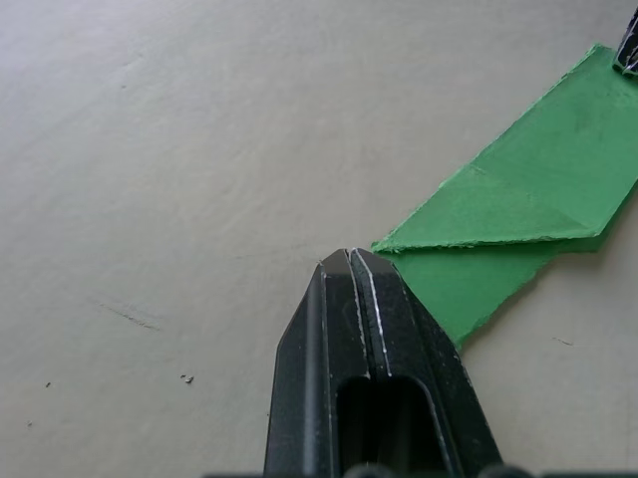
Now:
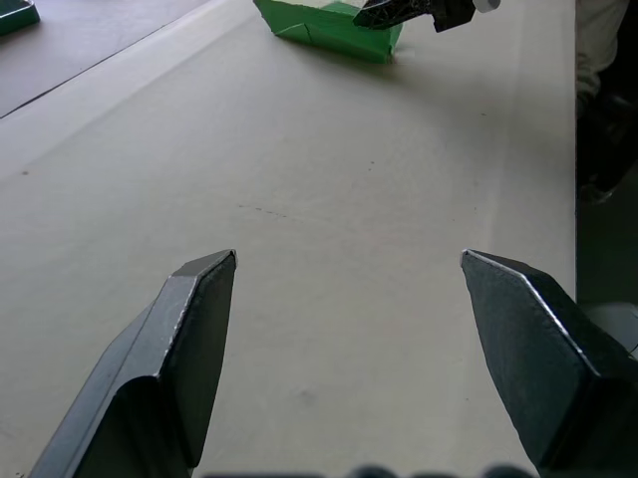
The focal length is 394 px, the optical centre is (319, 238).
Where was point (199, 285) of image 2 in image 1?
on the gripper
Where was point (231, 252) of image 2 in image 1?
on the gripper
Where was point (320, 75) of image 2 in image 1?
out of view
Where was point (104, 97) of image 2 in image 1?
out of view
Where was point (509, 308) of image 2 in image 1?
on the gripper
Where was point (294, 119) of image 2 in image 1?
out of view
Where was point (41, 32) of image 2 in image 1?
out of view
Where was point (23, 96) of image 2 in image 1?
out of view
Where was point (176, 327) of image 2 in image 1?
on the gripper
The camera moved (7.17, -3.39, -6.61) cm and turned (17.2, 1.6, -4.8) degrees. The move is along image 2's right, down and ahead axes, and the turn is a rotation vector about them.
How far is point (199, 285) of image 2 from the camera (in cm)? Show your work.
In image 1: it moves with the camera, so can't triangulate
Depth by eye ≈ 7.4 cm
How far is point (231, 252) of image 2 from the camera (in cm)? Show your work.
In image 1: it moves with the camera, so can't triangulate
Depth by eye ≈ 10.0 cm
